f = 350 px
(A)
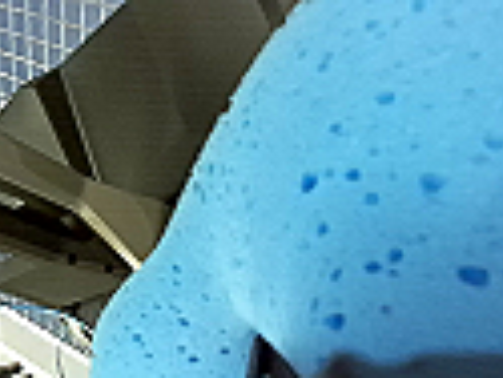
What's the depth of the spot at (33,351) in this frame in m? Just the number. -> 1.093
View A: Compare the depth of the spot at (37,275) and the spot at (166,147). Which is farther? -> spot at (166,147)
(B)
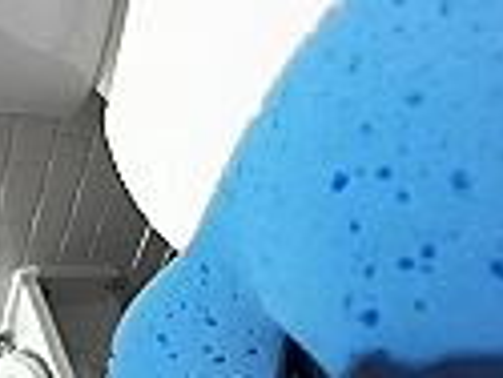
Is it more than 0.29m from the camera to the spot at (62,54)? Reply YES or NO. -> YES
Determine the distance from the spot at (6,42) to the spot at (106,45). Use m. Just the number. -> 0.130
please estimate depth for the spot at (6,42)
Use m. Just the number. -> 0.492
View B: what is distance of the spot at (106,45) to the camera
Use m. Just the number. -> 0.553
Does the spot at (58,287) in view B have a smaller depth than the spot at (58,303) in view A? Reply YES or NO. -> NO
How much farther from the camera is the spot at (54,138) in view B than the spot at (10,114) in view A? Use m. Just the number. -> 0.302
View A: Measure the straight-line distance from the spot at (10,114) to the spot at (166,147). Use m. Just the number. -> 0.253
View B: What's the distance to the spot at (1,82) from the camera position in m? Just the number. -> 0.520
